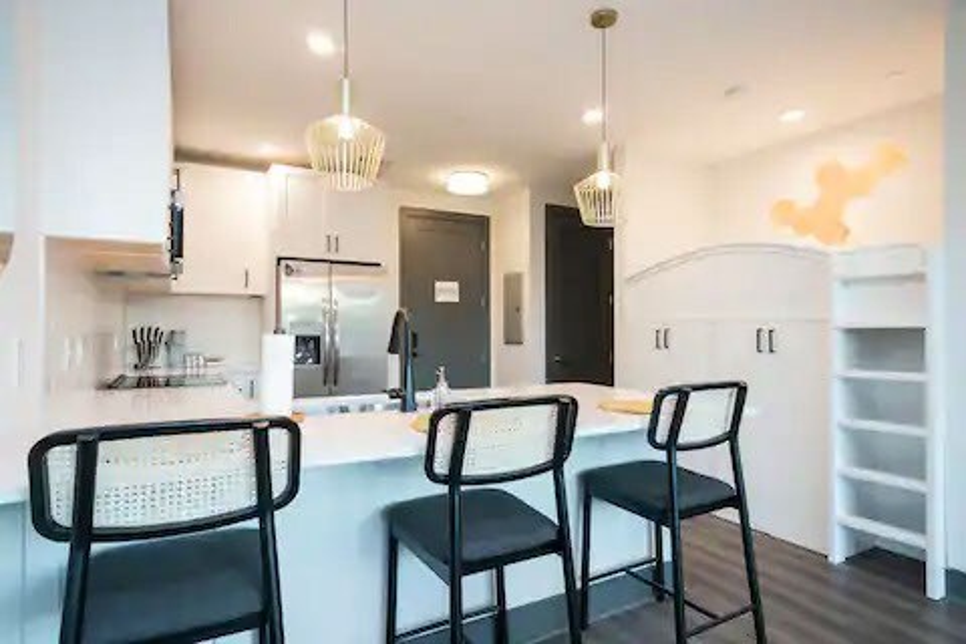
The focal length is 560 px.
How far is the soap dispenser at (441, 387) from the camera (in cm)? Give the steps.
Edges: (443, 365), (439, 407)
Actual size: about 15.2 cm
Size in pixels = sqrt((443 - 439)^2 + (407 - 365)^2) = 42 px
Depth = focal length * actual size / size in pixels = 560 * 15.2 / 42 = 202.7 cm
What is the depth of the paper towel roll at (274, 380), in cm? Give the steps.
Edges: (277, 333), (275, 415)
Actual size: about 24.9 cm
Size in pixels = sqrt((277 - 275)^2 + (415 - 333)^2) = 82 px
Depth = focal length * actual size / size in pixels = 560 * 24.9 / 82 = 170.0 cm
